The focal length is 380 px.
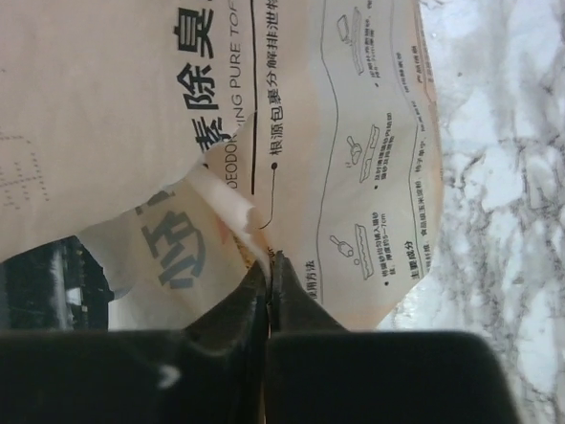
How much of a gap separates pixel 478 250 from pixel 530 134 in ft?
0.284

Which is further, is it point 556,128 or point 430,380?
point 556,128

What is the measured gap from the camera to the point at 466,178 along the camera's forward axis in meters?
0.263

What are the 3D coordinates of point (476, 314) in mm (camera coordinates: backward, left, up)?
(-270, -143, -75)

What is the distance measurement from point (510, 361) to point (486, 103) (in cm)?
18.7

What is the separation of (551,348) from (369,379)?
308 millimetres

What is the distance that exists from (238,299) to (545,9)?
0.281 m

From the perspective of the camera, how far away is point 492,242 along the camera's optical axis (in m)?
0.263

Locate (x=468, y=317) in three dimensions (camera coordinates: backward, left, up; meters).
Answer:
(-0.271, -0.137, -0.077)

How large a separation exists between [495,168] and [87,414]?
0.285 m

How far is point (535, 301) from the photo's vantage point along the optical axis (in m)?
0.261

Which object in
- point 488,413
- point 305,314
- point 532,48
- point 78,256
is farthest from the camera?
point 78,256

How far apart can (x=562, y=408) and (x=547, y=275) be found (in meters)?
0.099

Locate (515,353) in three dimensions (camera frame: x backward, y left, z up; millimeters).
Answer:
(-267, -171, -103)

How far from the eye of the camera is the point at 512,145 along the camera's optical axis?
0.255 meters

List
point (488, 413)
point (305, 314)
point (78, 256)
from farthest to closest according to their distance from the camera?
1. point (78, 256)
2. point (305, 314)
3. point (488, 413)

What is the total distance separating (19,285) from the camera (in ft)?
1.135

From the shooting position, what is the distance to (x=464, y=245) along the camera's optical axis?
26.7 cm

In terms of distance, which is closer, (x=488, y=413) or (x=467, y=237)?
(x=488, y=413)

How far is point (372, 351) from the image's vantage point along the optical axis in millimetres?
33

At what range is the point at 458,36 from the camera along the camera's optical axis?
0.255 m

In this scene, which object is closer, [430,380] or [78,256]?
[430,380]

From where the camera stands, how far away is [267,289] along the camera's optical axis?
0.109 metres
